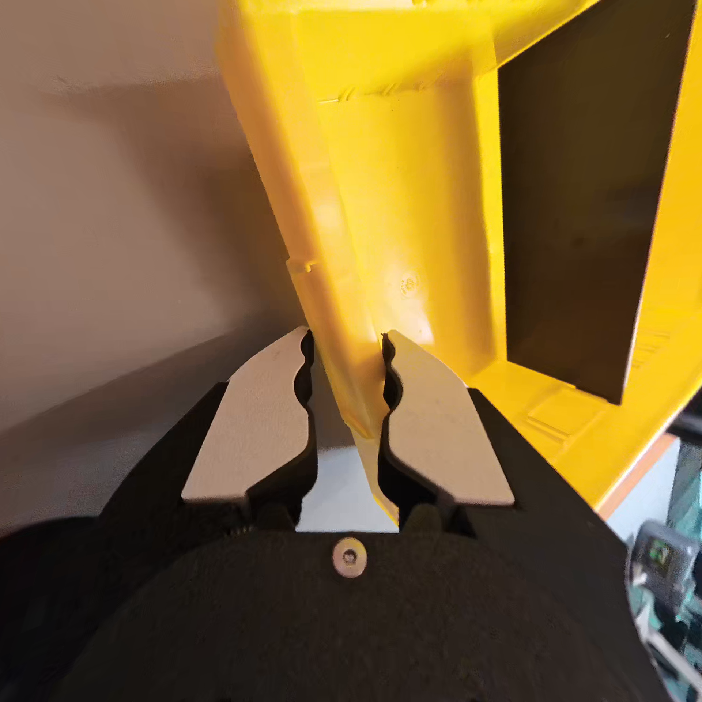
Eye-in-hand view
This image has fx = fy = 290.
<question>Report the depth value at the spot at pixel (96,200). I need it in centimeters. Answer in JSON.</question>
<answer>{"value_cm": 11.3}</answer>
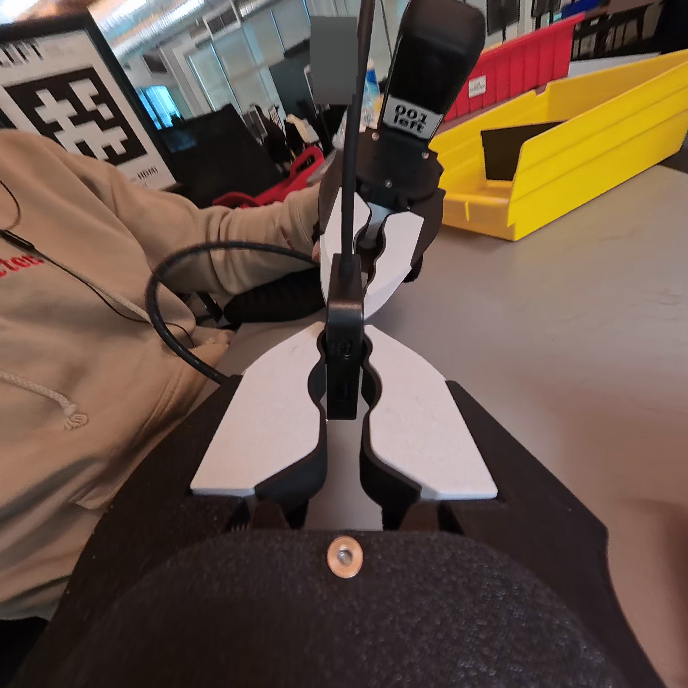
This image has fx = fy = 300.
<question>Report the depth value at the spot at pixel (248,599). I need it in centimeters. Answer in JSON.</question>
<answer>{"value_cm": 4.4}</answer>
